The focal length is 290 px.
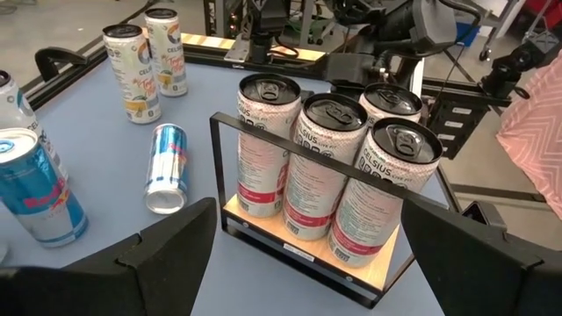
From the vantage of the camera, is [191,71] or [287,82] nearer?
[287,82]

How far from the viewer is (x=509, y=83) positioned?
0.682m

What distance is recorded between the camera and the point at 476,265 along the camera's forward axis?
7.1 centimetres

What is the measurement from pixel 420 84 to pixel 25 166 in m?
0.688

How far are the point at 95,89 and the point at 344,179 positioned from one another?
572 mm

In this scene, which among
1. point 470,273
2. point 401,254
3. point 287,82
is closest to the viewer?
point 470,273

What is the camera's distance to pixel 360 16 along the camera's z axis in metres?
0.396

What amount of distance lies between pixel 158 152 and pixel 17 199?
0.515 feet

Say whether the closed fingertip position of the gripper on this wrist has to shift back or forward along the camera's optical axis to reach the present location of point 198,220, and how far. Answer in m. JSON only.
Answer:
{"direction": "back", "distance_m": 0.023}

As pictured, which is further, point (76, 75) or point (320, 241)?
point (76, 75)

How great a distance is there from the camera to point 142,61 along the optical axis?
43.1cm

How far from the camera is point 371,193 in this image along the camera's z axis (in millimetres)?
224

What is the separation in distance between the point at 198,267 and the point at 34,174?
26.7 centimetres

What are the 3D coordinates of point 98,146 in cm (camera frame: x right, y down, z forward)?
(-29.9, -2.4, 45.5)

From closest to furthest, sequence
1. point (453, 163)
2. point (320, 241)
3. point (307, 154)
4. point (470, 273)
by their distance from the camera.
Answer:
point (470, 273)
point (307, 154)
point (320, 241)
point (453, 163)

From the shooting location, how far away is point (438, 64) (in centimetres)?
324.6

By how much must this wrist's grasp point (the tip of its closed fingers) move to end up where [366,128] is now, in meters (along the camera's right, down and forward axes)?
(0.057, -0.045, 0.119)

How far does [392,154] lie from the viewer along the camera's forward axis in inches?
7.84

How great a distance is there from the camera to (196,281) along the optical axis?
0.087 m

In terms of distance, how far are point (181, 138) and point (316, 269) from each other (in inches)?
10.59

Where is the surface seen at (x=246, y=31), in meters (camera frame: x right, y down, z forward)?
(-0.088, -0.307, 0.667)

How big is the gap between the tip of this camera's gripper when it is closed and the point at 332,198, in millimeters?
161

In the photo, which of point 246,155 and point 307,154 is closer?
point 307,154

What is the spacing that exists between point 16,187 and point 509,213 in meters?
2.160

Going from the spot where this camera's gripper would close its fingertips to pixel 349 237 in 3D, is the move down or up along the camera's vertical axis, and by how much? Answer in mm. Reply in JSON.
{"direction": "down", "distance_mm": 53}

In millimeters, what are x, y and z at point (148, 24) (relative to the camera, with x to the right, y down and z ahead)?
(-233, -236, 485)

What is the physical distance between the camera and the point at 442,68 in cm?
319.2
